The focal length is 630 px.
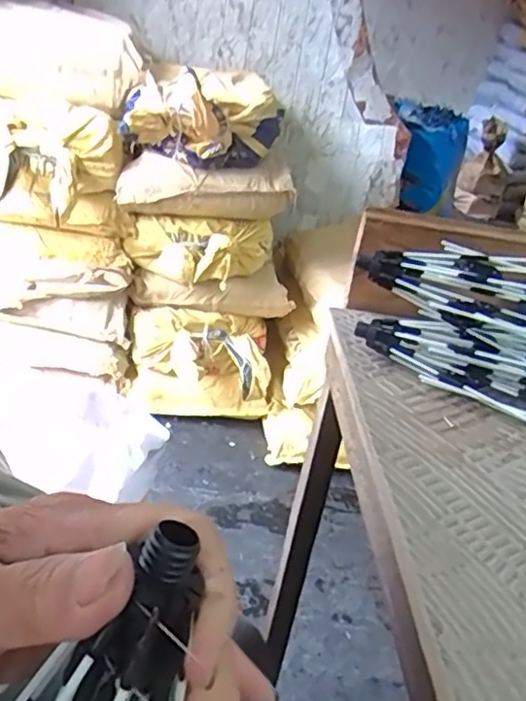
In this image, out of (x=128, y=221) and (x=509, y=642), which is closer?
(x=509, y=642)

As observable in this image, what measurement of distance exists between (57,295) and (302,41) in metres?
1.213

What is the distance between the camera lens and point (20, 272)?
1661 millimetres

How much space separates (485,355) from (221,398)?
144.2 centimetres

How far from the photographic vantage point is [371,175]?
90.00 inches

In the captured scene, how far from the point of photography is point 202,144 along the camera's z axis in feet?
5.105

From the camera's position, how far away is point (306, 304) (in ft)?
6.343

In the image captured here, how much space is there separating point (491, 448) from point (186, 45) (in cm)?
196.6

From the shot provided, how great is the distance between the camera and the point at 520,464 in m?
0.433

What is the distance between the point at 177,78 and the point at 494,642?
60.69 inches

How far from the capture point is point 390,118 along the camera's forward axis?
2.243 m

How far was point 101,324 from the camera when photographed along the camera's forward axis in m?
1.727

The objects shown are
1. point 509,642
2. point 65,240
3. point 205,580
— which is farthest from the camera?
point 65,240

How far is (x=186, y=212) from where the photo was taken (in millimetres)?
1665

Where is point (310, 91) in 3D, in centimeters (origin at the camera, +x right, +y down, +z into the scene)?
(16.6, -90.6, 218.9)

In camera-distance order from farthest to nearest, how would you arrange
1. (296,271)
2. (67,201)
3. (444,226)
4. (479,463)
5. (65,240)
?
(296,271) > (65,240) > (67,201) > (444,226) > (479,463)

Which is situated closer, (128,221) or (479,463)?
(479,463)

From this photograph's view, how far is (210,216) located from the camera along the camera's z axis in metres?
1.666

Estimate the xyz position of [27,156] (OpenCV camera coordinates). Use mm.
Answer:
(-579, -477, 1519)

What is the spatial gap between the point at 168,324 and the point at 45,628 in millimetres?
1612

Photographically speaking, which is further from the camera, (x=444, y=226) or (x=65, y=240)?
(x=65, y=240)

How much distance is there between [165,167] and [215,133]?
18.3 centimetres

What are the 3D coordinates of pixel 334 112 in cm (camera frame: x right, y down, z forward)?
(25.4, -84.5, 222.3)
